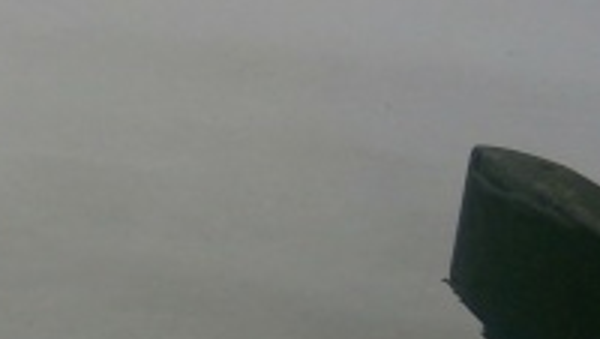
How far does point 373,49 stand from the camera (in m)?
0.176

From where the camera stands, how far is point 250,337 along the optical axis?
131 millimetres

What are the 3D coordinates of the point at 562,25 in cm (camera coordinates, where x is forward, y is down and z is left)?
(18.8, -3.7, -6.6)

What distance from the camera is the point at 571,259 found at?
0.275 feet

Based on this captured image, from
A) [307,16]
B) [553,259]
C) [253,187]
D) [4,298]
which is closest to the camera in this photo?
[553,259]

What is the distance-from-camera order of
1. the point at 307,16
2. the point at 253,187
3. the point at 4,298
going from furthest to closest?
the point at 307,16 → the point at 253,187 → the point at 4,298

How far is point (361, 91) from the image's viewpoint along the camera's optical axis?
0.168 meters

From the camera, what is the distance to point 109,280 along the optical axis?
0.133m

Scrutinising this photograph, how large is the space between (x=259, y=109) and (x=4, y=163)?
0.063 m

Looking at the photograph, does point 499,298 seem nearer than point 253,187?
Yes

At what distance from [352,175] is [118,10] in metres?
0.077

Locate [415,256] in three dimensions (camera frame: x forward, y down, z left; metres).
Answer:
(0.146, 0.019, -0.024)

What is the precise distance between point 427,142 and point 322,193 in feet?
0.096

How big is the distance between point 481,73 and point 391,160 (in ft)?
0.119

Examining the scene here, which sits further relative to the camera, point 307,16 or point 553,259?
point 307,16

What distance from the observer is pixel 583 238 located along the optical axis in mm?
82

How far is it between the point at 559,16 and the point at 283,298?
0.110 metres

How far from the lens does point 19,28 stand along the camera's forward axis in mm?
165

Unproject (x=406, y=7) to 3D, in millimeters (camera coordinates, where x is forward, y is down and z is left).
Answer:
(185, -43, -27)

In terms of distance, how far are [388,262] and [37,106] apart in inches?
3.55

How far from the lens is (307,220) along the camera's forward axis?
147mm

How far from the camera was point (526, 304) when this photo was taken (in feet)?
0.296

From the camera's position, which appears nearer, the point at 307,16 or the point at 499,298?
the point at 499,298
